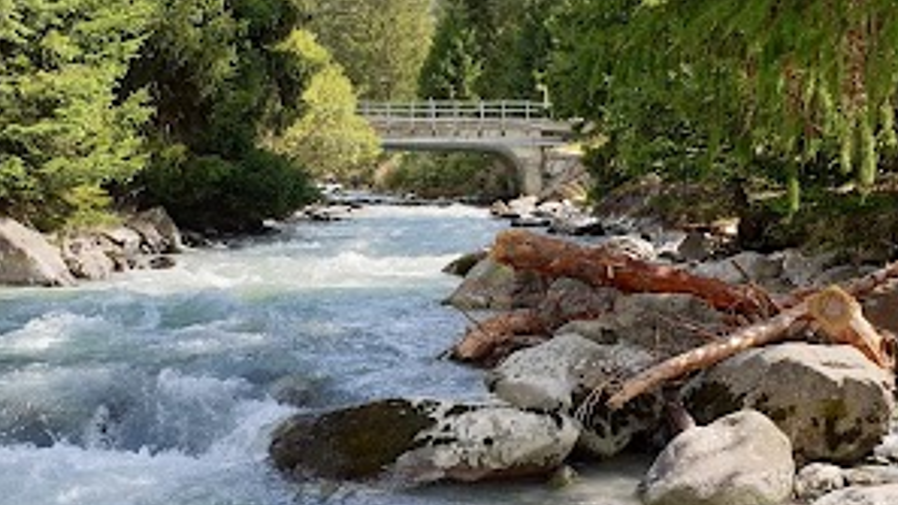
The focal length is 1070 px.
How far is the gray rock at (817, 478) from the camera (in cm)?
759.8
